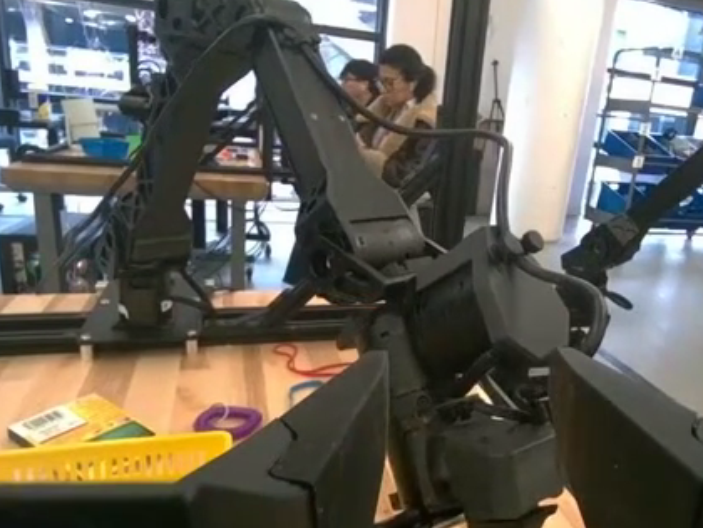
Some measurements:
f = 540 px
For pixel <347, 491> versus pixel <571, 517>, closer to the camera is pixel <347, 491>.
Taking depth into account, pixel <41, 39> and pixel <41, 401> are 154.9 in apart.
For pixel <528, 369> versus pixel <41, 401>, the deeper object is pixel <41, 401>.
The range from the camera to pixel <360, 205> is 13.5 in.
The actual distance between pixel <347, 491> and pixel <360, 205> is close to 11.1 in.
